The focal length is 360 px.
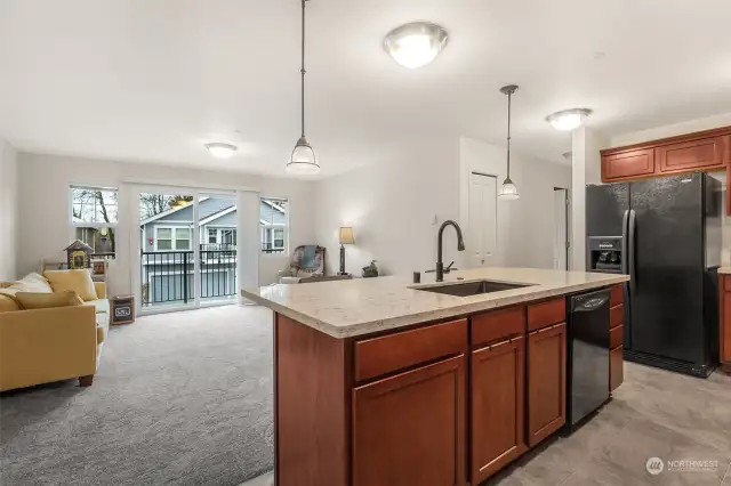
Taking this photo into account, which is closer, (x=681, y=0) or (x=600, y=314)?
(x=681, y=0)

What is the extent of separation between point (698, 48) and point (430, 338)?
2.65 metres

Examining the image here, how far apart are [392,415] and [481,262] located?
12.2ft

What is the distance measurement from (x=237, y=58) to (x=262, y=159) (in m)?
3.14

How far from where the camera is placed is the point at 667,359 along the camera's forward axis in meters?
3.24

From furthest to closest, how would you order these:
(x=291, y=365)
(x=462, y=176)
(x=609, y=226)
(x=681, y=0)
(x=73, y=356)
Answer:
(x=462, y=176)
(x=609, y=226)
(x=73, y=356)
(x=681, y=0)
(x=291, y=365)

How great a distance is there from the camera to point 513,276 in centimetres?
262

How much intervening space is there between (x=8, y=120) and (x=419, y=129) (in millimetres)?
4254

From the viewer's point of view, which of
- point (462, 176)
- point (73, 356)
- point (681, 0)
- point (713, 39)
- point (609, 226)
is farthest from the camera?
point (462, 176)

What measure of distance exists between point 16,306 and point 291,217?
4690mm

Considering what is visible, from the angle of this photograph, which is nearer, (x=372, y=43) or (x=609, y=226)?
(x=372, y=43)

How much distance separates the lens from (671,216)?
3.19 m

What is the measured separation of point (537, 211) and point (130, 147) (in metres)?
5.79

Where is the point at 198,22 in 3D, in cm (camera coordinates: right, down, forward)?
(-95, -126, 207)

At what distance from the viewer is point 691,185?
10.1 feet

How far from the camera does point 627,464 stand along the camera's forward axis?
1.90 m

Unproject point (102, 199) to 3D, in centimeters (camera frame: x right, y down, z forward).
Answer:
(-408, -68, 565)

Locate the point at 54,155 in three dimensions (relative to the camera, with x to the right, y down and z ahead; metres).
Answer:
(-4.43, -1.24, 5.19)

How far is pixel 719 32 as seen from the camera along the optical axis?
7.09ft

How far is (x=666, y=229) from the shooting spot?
3.22 meters

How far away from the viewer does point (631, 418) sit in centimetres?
238

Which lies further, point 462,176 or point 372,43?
point 462,176

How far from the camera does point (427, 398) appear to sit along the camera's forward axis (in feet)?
4.61
